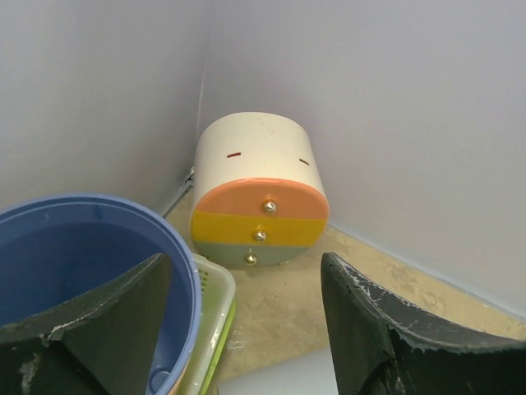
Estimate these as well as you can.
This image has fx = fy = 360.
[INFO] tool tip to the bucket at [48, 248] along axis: 14.4 centimetres
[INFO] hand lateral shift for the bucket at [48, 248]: Left by 23.8 centimetres
